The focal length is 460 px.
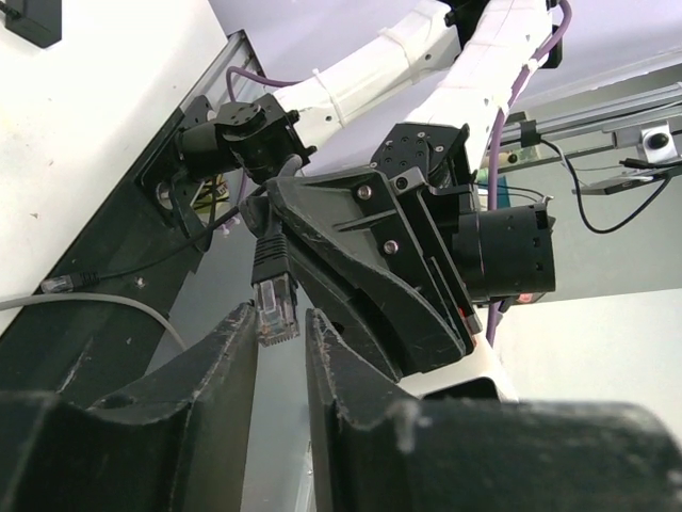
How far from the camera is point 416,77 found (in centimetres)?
49.8

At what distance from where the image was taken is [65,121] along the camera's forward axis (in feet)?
1.26

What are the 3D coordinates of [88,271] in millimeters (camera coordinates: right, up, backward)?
(-221, -14, -384)

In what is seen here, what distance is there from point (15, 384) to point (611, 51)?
834mm

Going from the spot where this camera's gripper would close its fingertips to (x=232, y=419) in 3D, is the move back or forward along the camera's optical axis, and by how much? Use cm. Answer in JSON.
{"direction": "back", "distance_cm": 6.4}

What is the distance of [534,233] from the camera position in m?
0.28

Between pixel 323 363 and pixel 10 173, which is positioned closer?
pixel 323 363

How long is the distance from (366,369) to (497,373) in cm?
14.7

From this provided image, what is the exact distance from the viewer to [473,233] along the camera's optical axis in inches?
11.48

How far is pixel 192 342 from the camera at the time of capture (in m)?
0.50

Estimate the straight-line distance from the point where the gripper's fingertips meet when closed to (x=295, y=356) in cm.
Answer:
61.6

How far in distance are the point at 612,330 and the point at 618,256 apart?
380 millimetres

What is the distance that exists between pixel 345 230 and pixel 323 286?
0.03 metres

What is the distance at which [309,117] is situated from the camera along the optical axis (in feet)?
1.55

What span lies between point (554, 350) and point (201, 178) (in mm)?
1897

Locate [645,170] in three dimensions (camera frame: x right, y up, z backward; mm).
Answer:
(444, 126, -719)

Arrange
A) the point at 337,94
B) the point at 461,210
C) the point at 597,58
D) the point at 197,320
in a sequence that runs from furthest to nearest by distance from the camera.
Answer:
the point at 597,58, the point at 197,320, the point at 337,94, the point at 461,210

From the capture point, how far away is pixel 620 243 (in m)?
2.23

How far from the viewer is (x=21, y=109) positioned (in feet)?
1.14

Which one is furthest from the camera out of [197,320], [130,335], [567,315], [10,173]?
[567,315]

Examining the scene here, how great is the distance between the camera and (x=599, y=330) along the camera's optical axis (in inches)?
79.92

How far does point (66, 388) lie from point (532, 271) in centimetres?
34.9

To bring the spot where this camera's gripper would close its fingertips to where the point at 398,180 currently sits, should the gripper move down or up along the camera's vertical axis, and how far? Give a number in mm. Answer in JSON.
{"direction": "up", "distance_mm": 56}

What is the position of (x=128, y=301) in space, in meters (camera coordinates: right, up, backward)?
(-0.199, -0.042, -0.414)

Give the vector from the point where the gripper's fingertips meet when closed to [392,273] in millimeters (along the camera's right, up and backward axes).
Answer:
(42, 11, -53)

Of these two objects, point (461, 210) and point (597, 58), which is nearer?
point (461, 210)

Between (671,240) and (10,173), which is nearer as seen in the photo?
(10,173)
